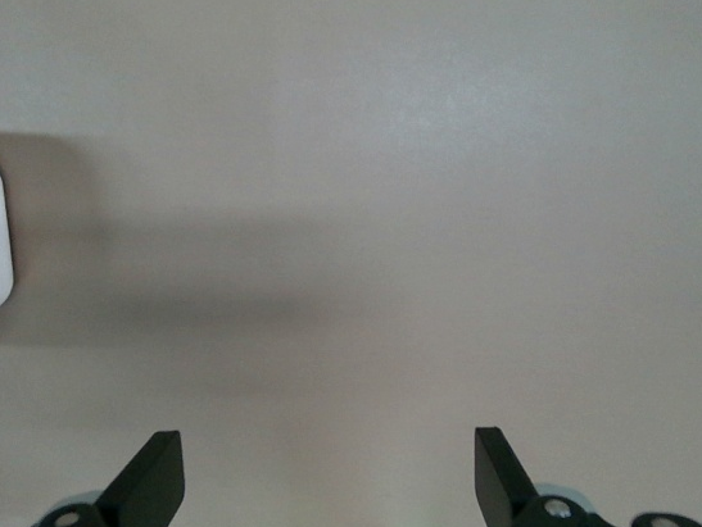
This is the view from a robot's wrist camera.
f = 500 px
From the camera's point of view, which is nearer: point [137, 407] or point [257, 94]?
Point [257, 94].
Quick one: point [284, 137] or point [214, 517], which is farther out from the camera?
Point [214, 517].
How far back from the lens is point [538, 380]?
Approx. 623 millimetres.
